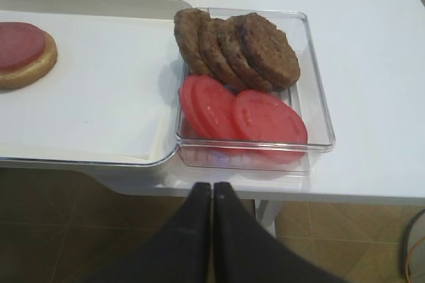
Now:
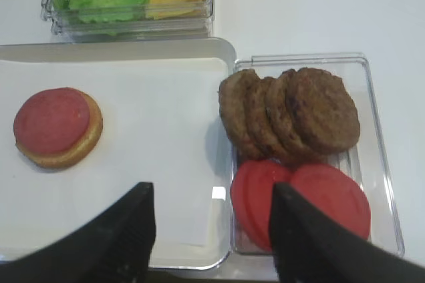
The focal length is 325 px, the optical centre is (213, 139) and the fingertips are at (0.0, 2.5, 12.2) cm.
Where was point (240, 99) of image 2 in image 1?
[194, 26]
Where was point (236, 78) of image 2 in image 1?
[192, 10]
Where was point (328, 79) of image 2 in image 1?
[273, 28]
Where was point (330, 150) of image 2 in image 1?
[272, 75]
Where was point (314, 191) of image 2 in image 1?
[257, 110]
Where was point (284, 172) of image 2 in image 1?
[230, 94]
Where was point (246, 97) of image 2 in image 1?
[199, 26]
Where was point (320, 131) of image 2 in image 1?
[264, 55]
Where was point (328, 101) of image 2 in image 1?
[272, 43]
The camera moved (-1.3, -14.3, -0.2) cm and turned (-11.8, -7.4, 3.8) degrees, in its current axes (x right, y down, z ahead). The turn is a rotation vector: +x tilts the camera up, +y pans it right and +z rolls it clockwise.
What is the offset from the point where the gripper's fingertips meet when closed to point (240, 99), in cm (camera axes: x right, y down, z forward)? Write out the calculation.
In image 1: (194, 26)
Lens distortion: small
With the camera's turn undone = (194, 26) rotated by (11.8, 7.4, -3.8) degrees = (226, -56)
Shift in y = -56 - 99 = -155 px
Pixels from centre = -56 - 139 = -195 px
Depth = (focal length × move down - pixels from centre × move ahead) / shift = (325 × (-14.3) - (-195) × (-0.2)) / (-155) = (-4647.5 - 39) / (-155) = -4686.5 / (-155) = 30.2 cm
Right of the camera = (x - centre x) × depth / focal length = (240 - 213) × 30.2 / 325 = 2.5 cm
Down from the camera = (y - centre y) × depth / focal length = (99 - 139) × 30.2 / 325 = -3.7 cm
Offset = (right, down, depth) - fingertips = (2.5, -3.7, 30.2) - (0.0, 2.5, 12.2) = (2.5, -6.2, 18.0) cm
Between the fingers? no
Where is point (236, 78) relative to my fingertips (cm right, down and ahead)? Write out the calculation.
In image 1: (192, 10)
Lens distortion: small
With the camera's turn undone = (192, 10) rotated by (11.8, 7.4, -3.8) degrees = (222, -75)
Shift in y = -75 - 78 = -153 px
Pixels from centre = -75 - 139 = -214 px
Depth = (focal length × move down - pixels from centre × move ahead) / shift = (325 × (-14.3) - (-214) × (-0.2)) / (-153) = (-4647.5 - 42.8) / (-153) = -4690.3 / (-153) = 30.7 cm
Right of the camera = (x - centre x) × depth / focal length = (236 - 213) × 30.7 / 325 = 2.2 cm
Down from the camera = (y - centre y) × depth / focal length = (78 - 139) × 30.7 / 325 = -5.8 cm
Offset = (right, down, depth) - fingertips = (2.2, -5.8, 30.7) - (0.0, 2.5, 12.2) = (2.2, -8.3, 18.5) cm
Between the fingers? no
